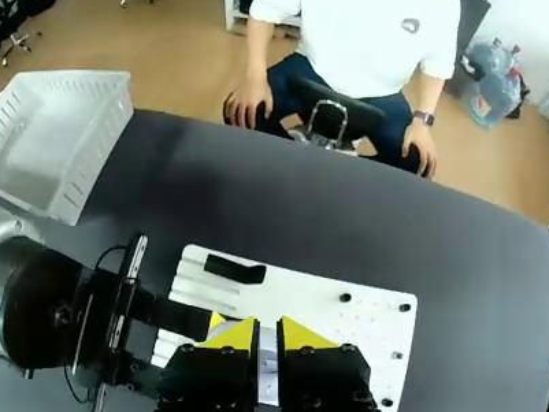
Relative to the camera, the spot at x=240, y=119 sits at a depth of 76.3 centimetres.
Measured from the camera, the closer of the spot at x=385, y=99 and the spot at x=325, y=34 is the spot at x=325, y=34.
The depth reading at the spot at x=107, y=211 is 35.8 centimetres.
